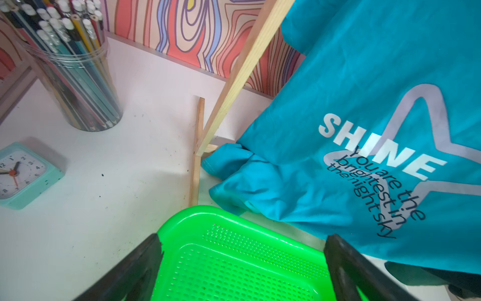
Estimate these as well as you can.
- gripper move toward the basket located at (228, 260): left by 2.3 cm, then down by 21.0 cm, then forward by 11.7 cm
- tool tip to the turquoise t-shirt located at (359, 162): 21.8 cm
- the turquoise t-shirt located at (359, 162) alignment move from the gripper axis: right by 16.5 cm, then down by 3.4 cm
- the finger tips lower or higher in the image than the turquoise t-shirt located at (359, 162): lower
